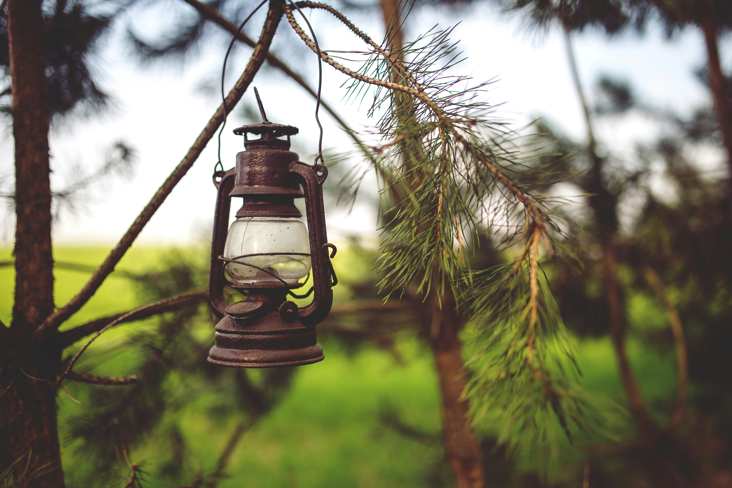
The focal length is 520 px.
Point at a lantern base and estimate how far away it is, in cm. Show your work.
Location: (263, 342)
Endpoints: (215, 342), (322, 348)
Size in the image = √((322 − 215)² + (348 − 342)²) = 107 px
Real size ≈ 10.0 cm
Distance from the camera = focal length × real size / size in the image = 520 × 10.0 / 107 = 48.6 cm
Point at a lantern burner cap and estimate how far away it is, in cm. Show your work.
Location: (266, 132)
Endpoints: (237, 127), (289, 141)
Size in the image = √((289 − 237)² + (141 − 127)²) = 54 px
Real size ≈ 5.3 cm
Distance from the camera = focal length × real size / size in the image = 520 × 5.3 / 54 = 51.0 cm
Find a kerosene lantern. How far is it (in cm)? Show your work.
Location: (270, 255)
Endpoints: (263, 112), (266, 366)
Size in the image = √((266 − 263)² + (366 − 112)²) = 254 px
Real size ≈ 24.7 cm
Distance from the camera = focal length × real size / size in the image = 520 × 24.7 / 254 = 50.6 cm
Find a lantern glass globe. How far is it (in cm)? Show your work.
Location: (266, 244)
Endpoints: (224, 252), (310, 249)
Size in the image = √((310 − 224)² + (252 − 249)²) = 86 px
Real size ≈ 8.6 cm
Distance from the camera = focal length × real size / size in the image = 520 × 8.6 / 86 = 52.0 cm
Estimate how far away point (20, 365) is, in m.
0.540
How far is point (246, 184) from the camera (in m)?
0.501
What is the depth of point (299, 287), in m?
0.524
